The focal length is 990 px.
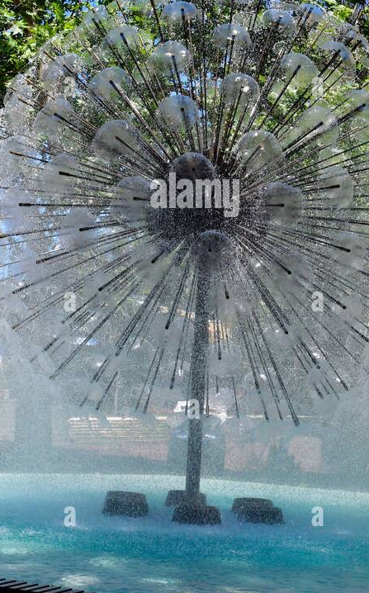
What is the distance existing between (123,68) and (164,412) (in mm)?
13546

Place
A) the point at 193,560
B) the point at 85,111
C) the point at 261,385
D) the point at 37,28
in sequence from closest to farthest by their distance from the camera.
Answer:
1. the point at 193,560
2. the point at 85,111
3. the point at 261,385
4. the point at 37,28

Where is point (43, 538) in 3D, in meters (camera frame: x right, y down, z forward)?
(-1.47, 2.52, 10.58)

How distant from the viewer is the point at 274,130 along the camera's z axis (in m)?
11.2

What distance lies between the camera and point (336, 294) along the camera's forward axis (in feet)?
39.2

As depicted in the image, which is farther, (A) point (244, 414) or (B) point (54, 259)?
(A) point (244, 414)

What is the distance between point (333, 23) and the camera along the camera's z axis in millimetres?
12059

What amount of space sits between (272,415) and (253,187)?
1196 cm

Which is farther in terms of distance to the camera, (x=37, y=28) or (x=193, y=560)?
(x=37, y=28)

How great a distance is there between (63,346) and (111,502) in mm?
2011

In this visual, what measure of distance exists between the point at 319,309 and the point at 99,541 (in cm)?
372

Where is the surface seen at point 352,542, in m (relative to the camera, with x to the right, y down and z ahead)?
(1.89, 2.75, 11.35)

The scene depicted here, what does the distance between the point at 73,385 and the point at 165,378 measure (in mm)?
3413

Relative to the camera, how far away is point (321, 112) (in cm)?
1117

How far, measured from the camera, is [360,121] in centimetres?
1161

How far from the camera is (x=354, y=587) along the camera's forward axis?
876 cm

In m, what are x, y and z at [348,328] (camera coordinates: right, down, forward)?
(2.06, 0.39, 12.47)

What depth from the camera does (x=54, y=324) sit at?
12.3m

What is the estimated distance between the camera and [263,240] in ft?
36.8

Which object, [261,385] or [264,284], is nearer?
[264,284]

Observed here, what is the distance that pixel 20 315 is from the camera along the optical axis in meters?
12.3

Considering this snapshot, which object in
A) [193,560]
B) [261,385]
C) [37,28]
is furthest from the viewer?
[37,28]

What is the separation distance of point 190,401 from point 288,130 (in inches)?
131
